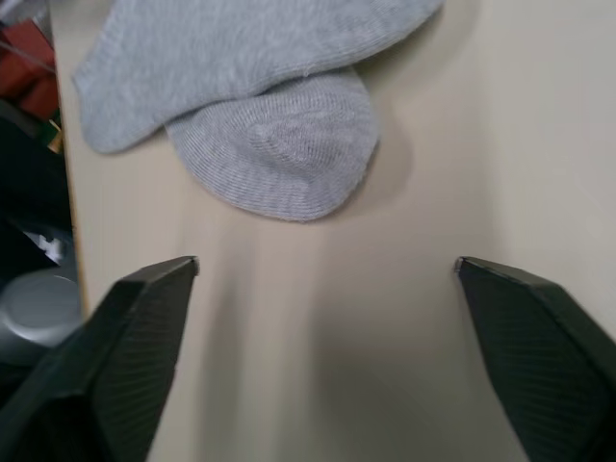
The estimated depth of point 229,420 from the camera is 11.5 centimetres.
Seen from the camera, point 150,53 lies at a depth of 18.0 centimetres.
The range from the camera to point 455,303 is 10.1 centimetres.
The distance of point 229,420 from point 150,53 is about 16.6 centimetres.
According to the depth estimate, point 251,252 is 13.0 centimetres from the camera.
